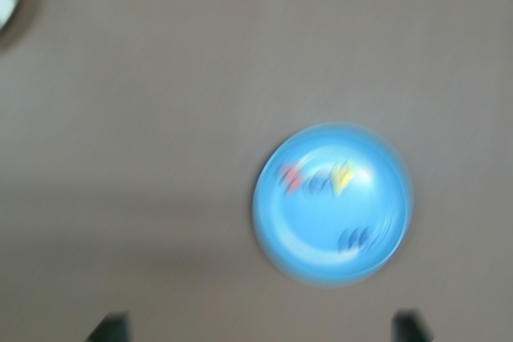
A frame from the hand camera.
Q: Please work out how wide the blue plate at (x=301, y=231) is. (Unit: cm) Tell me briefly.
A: 19.8 centimeters, roughly.
